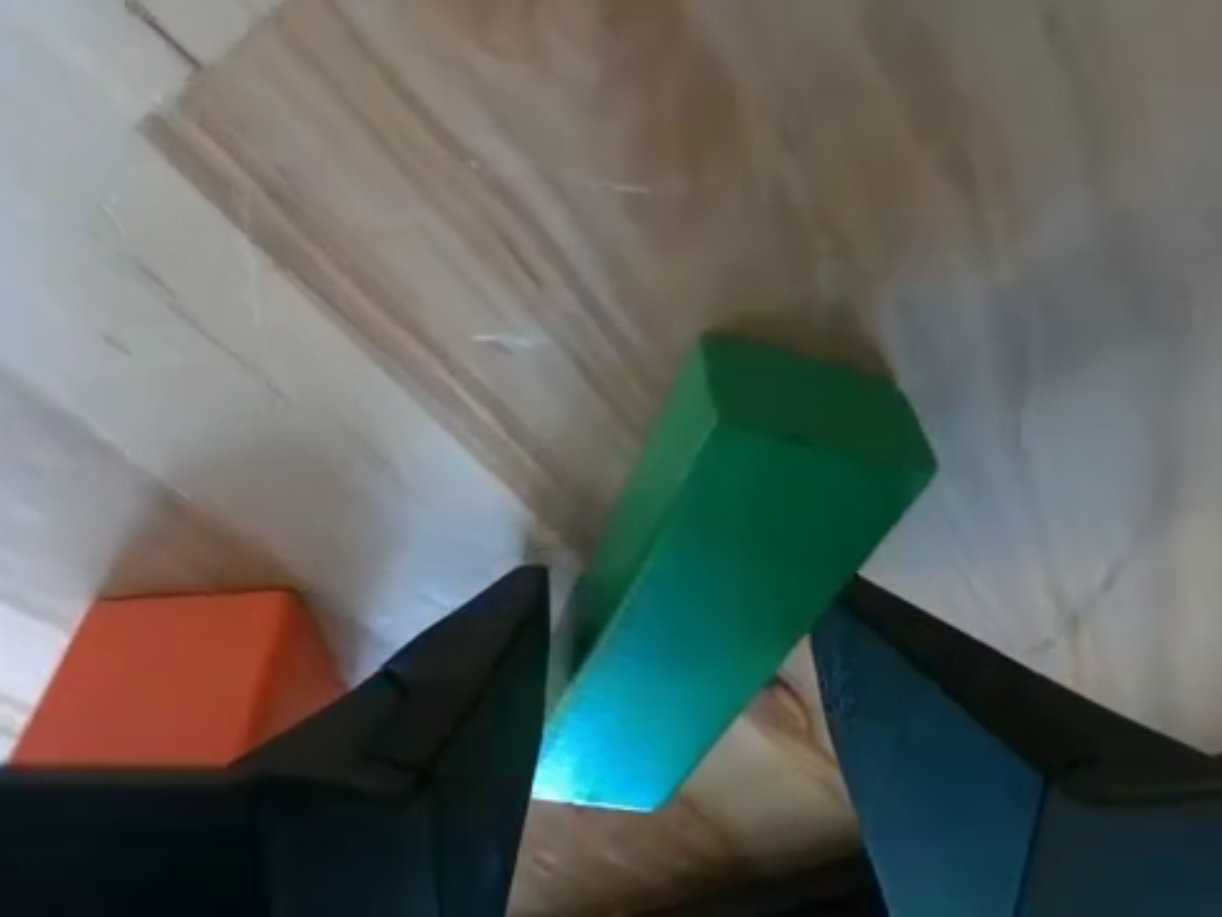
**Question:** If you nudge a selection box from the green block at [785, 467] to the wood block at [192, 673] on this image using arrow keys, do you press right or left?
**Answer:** left

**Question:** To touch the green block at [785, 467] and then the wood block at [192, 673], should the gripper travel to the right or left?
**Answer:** left

